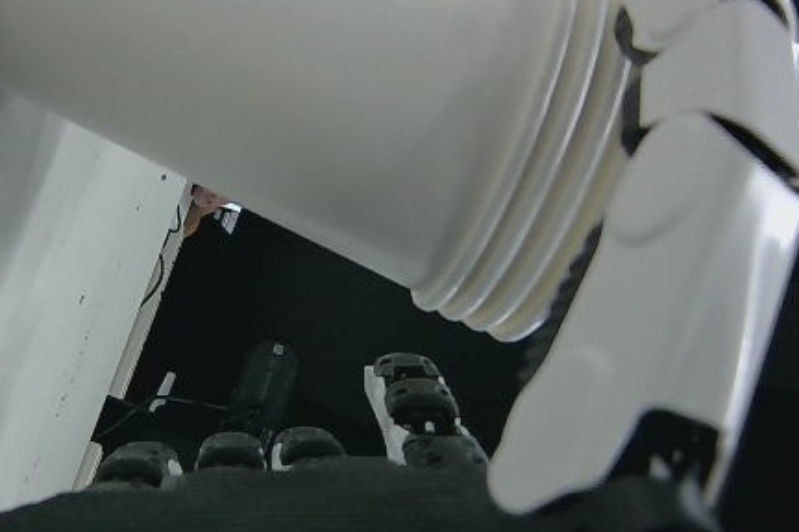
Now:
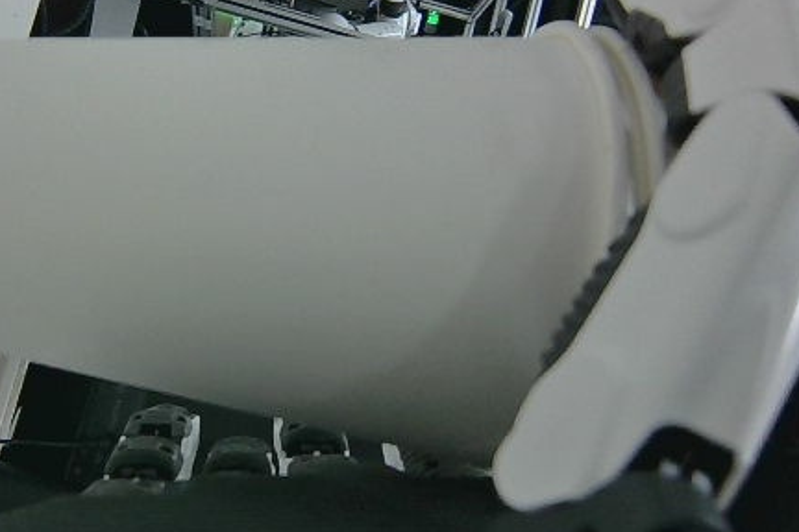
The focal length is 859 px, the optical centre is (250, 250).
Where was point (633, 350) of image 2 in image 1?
moved
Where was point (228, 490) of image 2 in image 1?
on the gripper
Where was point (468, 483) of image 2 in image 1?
on the gripper
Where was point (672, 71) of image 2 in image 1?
on the gripper
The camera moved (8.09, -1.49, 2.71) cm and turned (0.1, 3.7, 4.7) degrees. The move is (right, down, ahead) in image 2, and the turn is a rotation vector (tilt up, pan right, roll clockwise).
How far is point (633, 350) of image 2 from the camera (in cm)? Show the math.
In image 1: it moved, so can't triangulate
Depth ≈ 7.7 cm
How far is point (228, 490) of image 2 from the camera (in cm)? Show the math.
In image 1: it moves with the camera, so can't triangulate
Depth ≈ 9.4 cm
